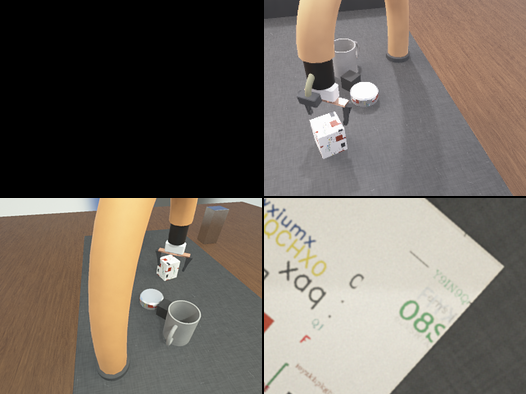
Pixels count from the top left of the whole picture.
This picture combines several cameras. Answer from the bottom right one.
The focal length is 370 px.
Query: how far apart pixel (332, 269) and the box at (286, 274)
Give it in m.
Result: 0.010
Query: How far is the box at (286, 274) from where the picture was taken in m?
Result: 0.075
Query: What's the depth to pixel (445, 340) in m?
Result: 0.167
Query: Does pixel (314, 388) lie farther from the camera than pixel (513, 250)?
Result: No
